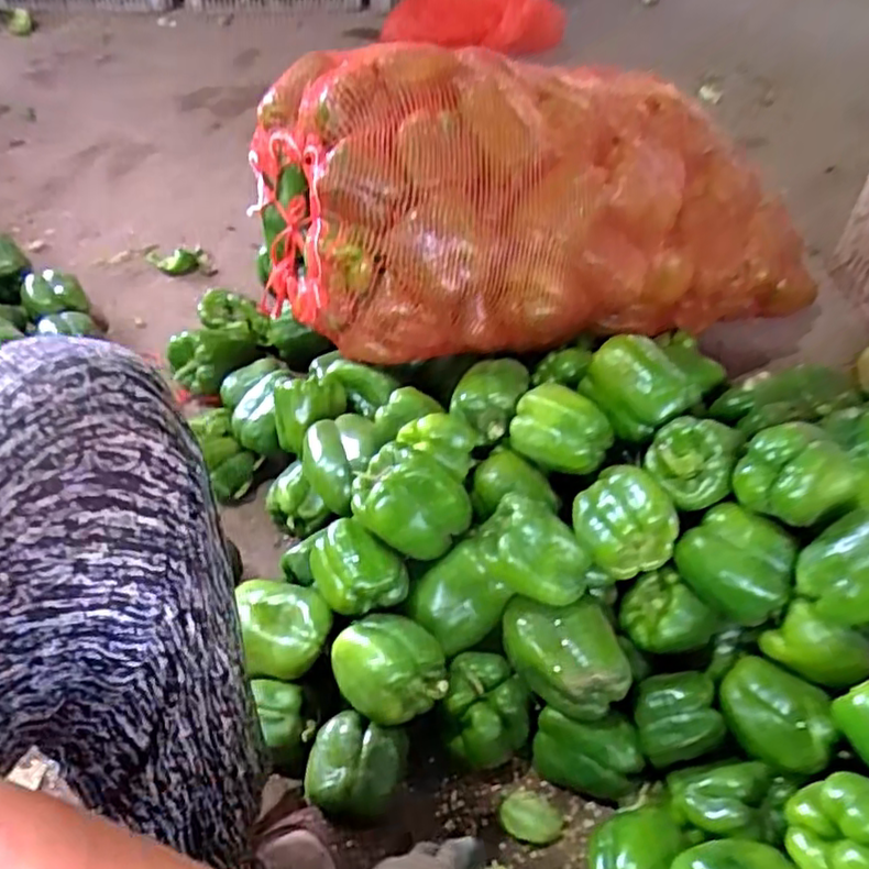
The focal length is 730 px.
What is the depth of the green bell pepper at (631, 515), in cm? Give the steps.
Edges: (590, 484), (663, 564)
Real span ≈ 9.7 cm
Apparent span = √((663 − 590)² + (564 − 484)²) = 108 px
Distance from the camera = focal length × real span ÷ apparent span = 730 × 9.7 ÷ 108 = 65.6 cm
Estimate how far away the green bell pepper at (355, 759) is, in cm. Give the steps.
Edges: (372, 721), (337, 816)
Real span ≈ 8.5 cm
Apparent span = √((372 − 337)² + (816 − 721)²) = 101 px
Distance from the camera = focal length × real span ÷ apparent span = 730 × 8.5 ÷ 101 = 61.4 cm
